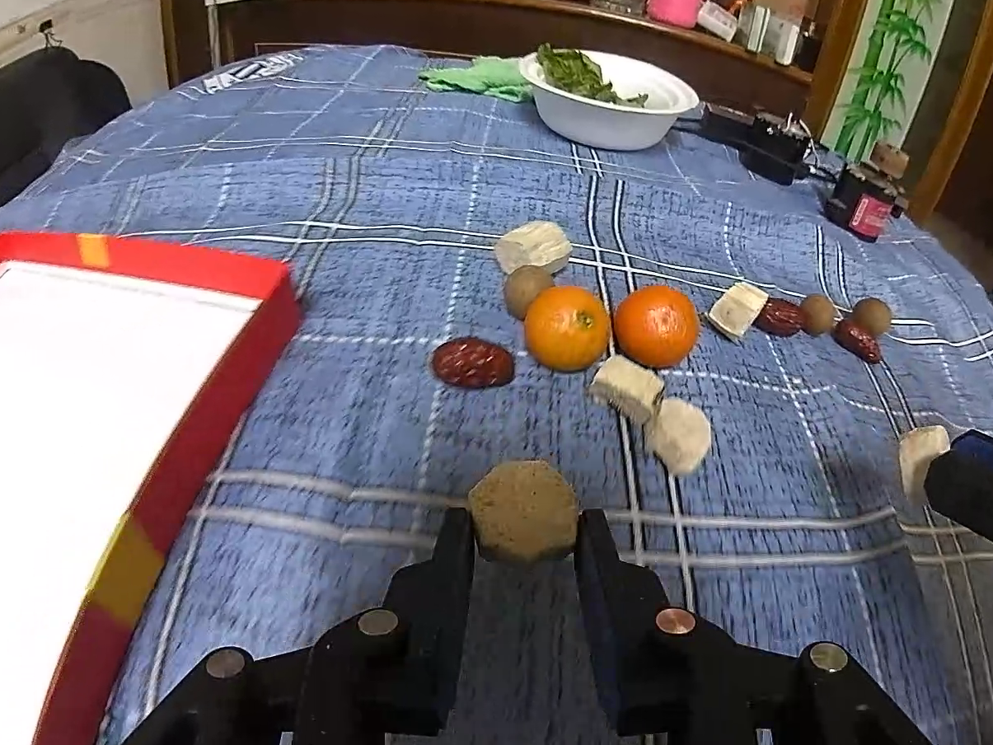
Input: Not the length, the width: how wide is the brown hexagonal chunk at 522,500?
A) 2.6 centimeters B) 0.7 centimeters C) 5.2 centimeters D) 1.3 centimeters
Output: A
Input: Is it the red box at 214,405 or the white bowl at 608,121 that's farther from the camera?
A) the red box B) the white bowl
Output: B
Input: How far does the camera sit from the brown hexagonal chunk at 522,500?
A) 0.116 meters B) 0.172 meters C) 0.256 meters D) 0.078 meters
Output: A
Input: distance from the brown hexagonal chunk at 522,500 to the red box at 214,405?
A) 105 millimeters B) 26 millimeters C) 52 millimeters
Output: A
